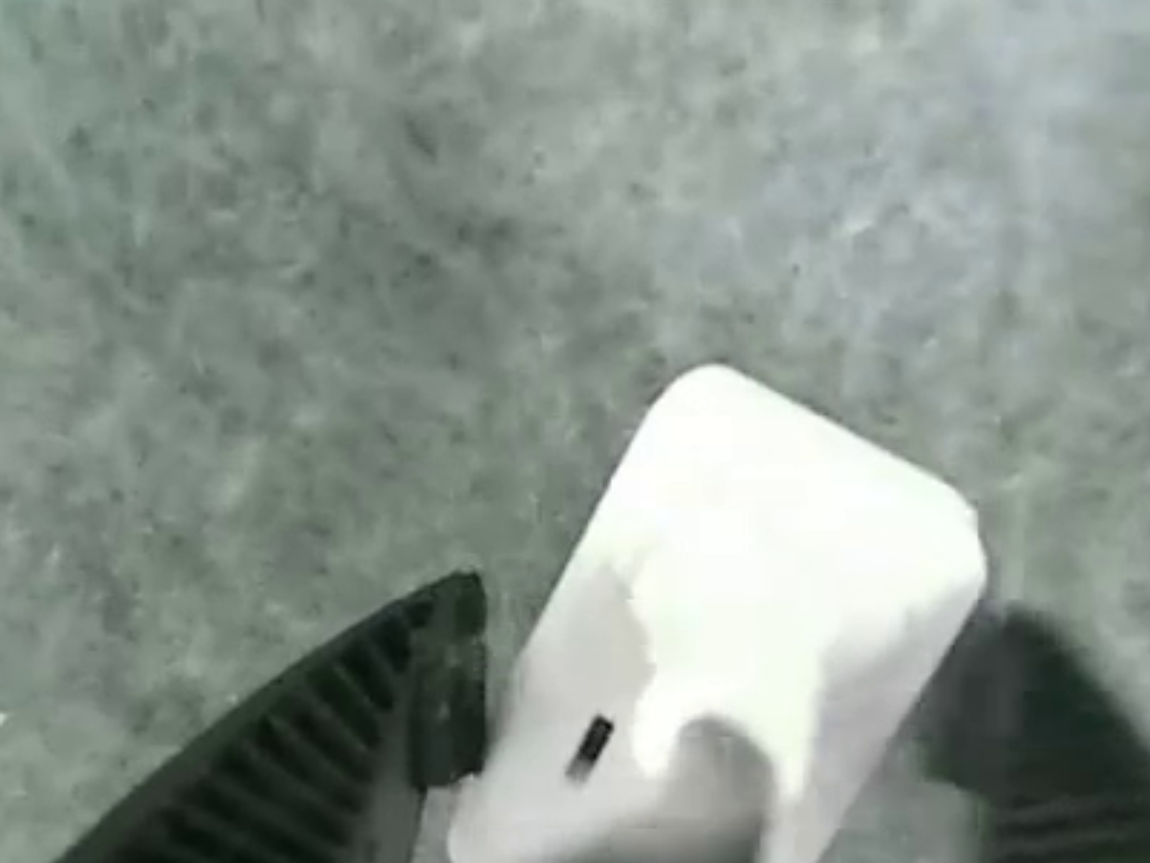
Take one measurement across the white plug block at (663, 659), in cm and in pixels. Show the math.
Real size ≈ 3.3 cm
Opposite edges: (550, 599), (872, 769)
Size in the image = √((872 - 550)² + (769 - 599)²) = 364 px
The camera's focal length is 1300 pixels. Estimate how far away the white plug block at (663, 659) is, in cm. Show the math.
Depth = focal length × real size / size in the image = 1300 × 3.3 / 364 = 11.8 cm
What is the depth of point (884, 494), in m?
0.116
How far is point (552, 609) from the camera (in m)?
0.122
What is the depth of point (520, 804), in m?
0.124
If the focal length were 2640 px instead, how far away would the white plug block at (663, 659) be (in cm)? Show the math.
Depth = focal length × real size / size in the image = 2640 × 3.3 / 364 = 23.9 cm
